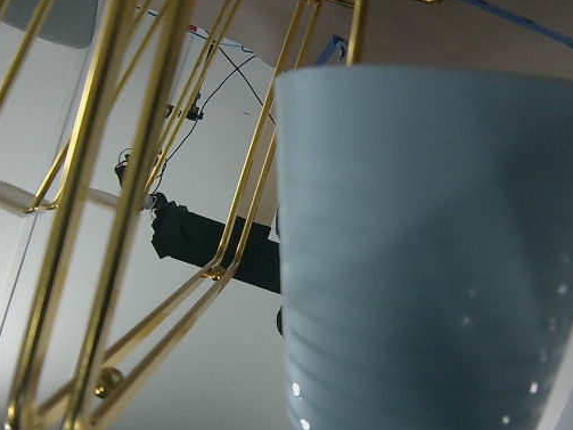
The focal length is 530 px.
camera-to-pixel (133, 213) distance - 9.1cm
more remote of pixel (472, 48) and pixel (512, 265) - pixel (472, 48)
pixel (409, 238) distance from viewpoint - 13.3cm
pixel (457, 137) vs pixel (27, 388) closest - pixel (27, 388)
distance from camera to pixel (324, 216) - 14.5cm
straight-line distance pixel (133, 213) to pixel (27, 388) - 3.7cm
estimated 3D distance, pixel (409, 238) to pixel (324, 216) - 2.5cm
